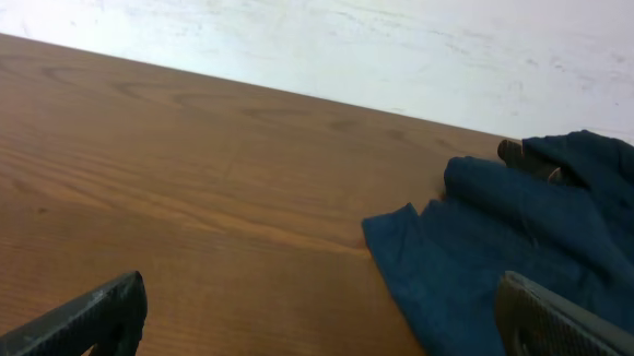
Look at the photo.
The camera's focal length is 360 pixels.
the spot at pixel (67, 0) z-depth: 0.570 meters
less depth (the spot at pixel (622, 99) vs the spot at pixel (435, 182)): The spot at pixel (435, 182)
the spot at pixel (473, 272) range from camera: 0.323 meters
farther object (the spot at pixel (293, 284) | the spot at pixel (330, 214)): The spot at pixel (330, 214)
viewer distance to the spot at pixel (84, 43): 0.606 meters
true distance the spot at pixel (84, 43) to the spot at pixel (330, 214): 0.549 meters
